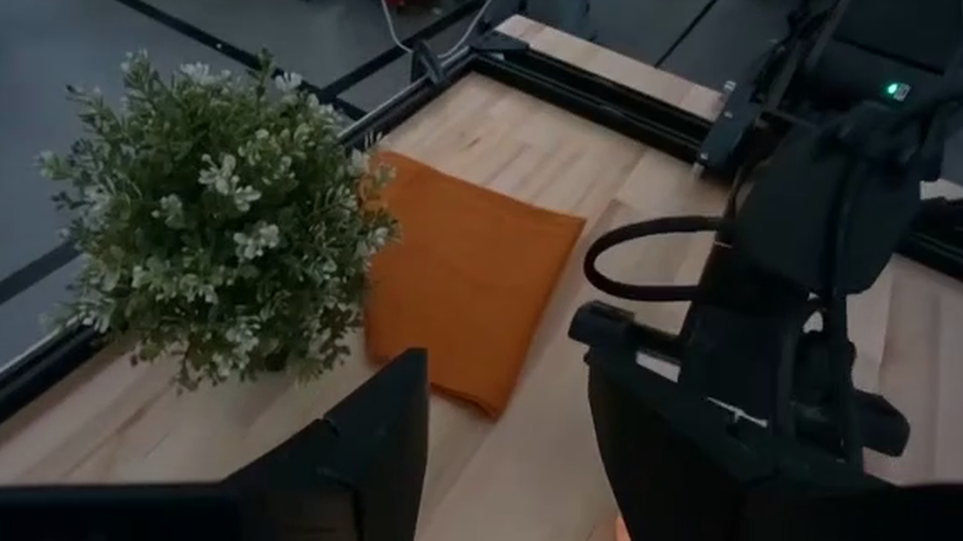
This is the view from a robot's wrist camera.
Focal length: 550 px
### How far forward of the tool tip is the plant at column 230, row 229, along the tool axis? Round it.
17 cm

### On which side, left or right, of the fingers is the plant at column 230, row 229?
left

